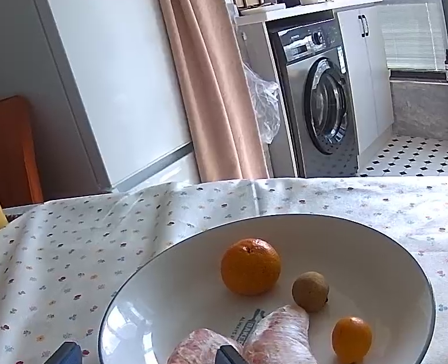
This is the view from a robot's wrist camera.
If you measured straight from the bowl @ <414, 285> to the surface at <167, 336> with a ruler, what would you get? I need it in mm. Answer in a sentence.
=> Taking depth into account, the bowl @ <414, 285> and the surface at <167, 336> are 163 mm apart.
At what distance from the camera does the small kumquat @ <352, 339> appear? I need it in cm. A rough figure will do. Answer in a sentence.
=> From the lens, the small kumquat @ <352, 339> is about 22 cm away.
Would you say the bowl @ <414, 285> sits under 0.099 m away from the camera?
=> nope
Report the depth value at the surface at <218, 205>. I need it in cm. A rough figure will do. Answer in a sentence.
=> The depth of the surface at <218, 205> is 47 cm.
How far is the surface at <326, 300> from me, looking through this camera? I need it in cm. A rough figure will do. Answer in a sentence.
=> Along the camera's viewing axis, the surface at <326, 300> is 27 cm out.
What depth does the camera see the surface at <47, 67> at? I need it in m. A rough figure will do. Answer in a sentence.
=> In camera coordinates, the surface at <47, 67> has a depth of 0.98 m.
